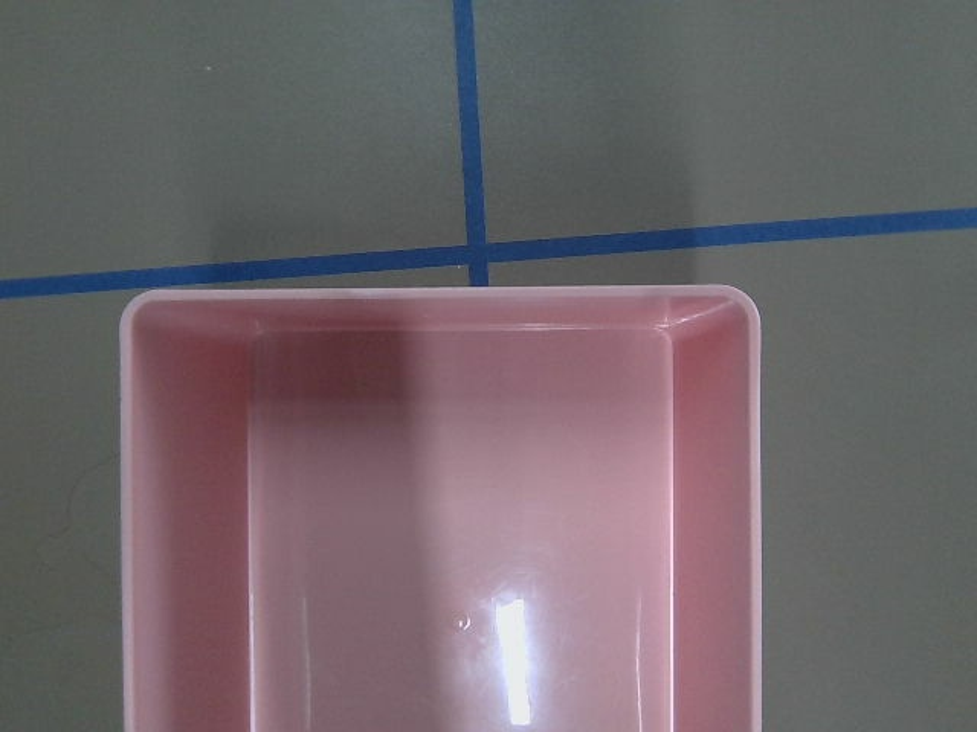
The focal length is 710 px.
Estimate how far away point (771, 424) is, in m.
0.360
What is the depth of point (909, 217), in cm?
35.6
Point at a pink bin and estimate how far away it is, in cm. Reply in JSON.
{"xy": [419, 510], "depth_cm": 36.7}
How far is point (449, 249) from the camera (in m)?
0.369
